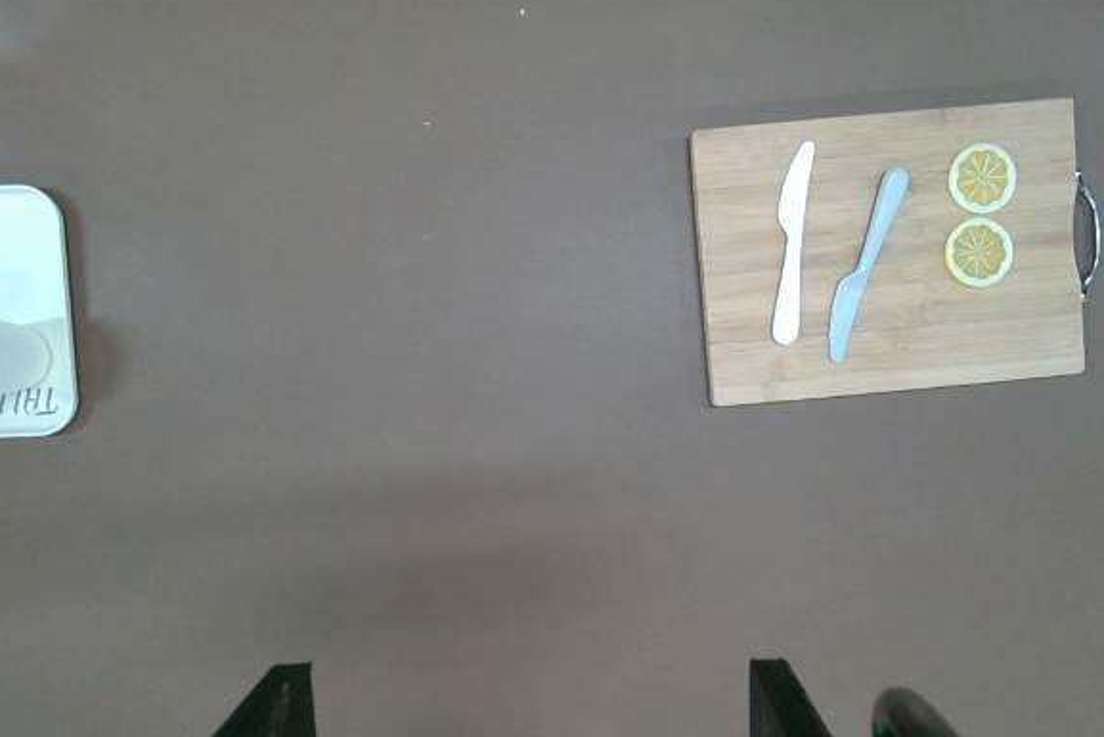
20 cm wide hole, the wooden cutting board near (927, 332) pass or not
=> no
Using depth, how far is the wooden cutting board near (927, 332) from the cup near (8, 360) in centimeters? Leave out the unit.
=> 77.7
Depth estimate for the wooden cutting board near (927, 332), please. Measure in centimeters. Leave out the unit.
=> 65.1
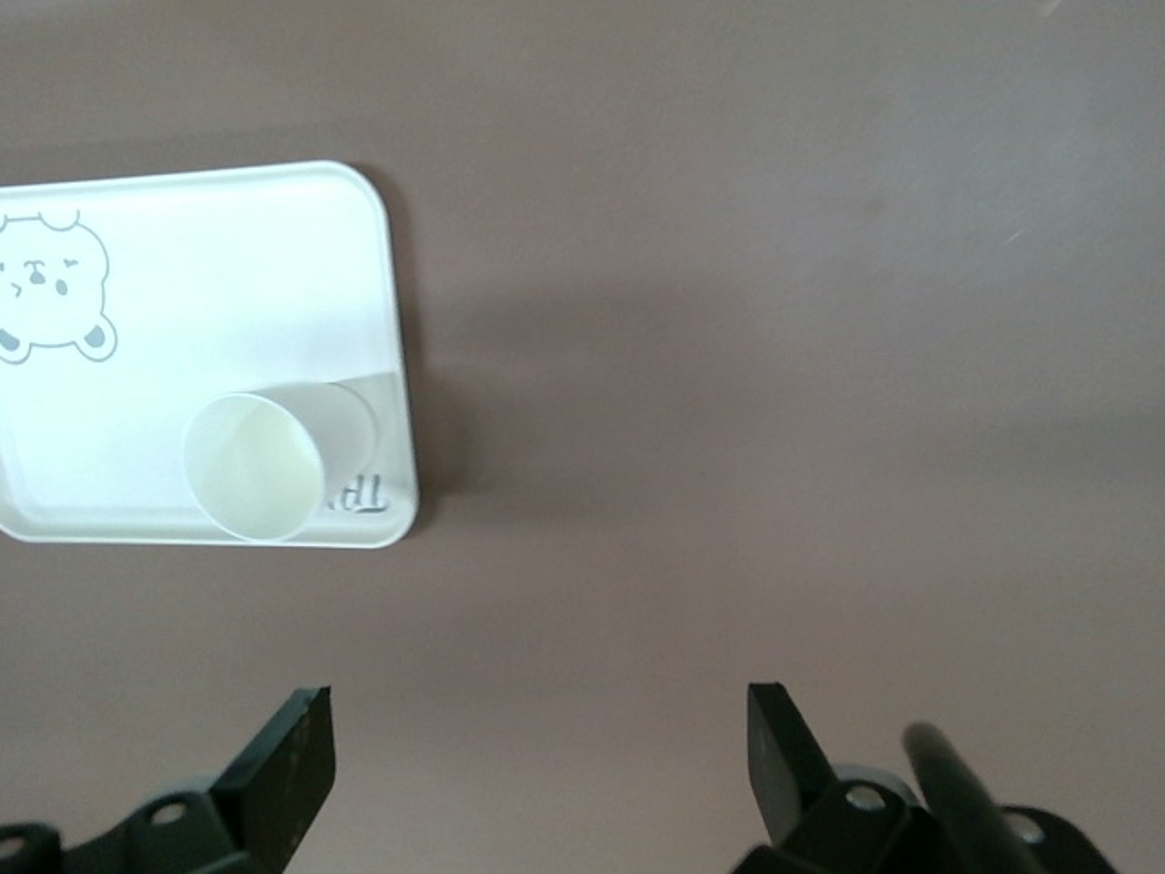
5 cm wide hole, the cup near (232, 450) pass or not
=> no
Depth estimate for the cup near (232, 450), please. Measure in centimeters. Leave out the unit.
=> 37.2
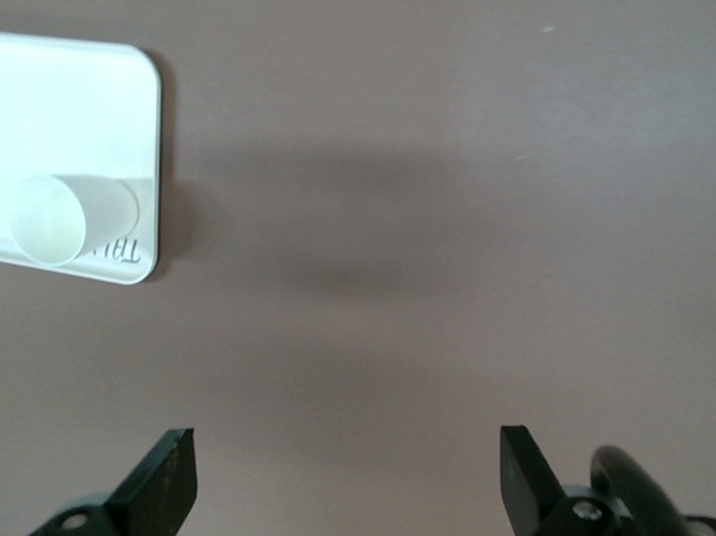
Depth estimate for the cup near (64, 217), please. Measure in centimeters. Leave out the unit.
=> 43.3
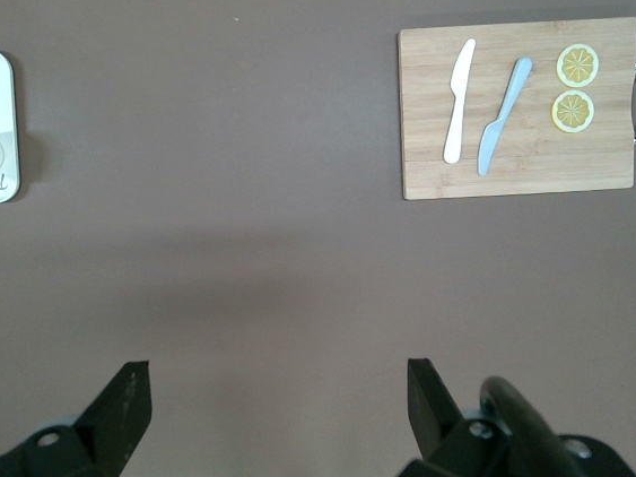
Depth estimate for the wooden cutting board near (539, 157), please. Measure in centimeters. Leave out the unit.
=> 62.8
